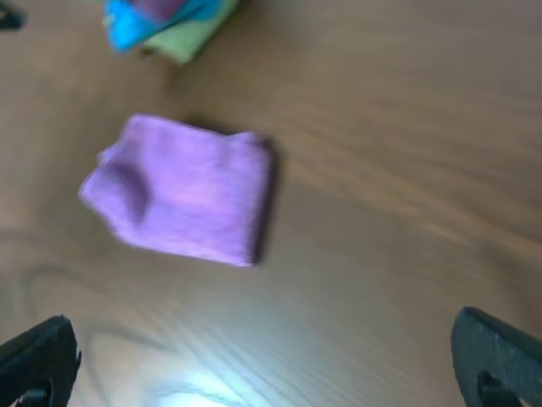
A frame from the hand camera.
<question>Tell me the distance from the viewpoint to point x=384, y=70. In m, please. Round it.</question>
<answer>about 0.36 meters</answer>
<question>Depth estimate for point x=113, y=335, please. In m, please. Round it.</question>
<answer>about 0.35 meters</answer>
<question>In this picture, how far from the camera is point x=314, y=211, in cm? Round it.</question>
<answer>about 33 centimeters</answer>
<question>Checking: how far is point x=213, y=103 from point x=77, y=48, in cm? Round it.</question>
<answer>about 28 centimeters</answer>
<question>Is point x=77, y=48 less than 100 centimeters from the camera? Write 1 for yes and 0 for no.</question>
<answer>1</answer>
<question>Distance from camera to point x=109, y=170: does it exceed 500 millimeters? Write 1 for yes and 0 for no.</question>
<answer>0</answer>
